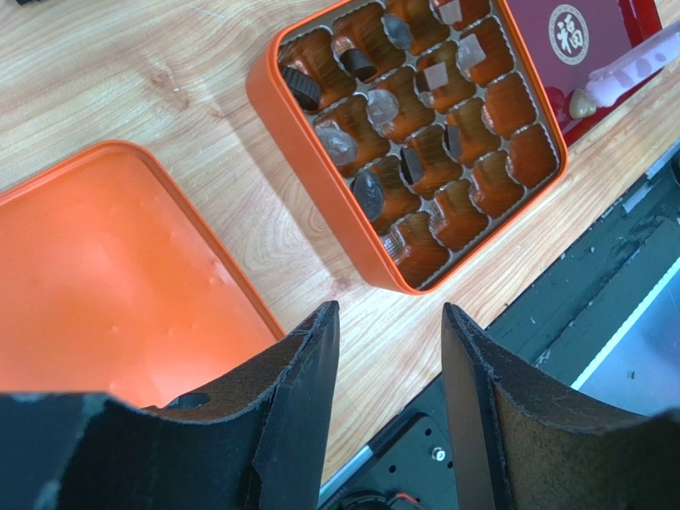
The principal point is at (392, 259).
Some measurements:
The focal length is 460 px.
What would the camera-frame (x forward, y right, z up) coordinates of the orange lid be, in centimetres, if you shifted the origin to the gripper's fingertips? (11.3, -17.1, -0.1)
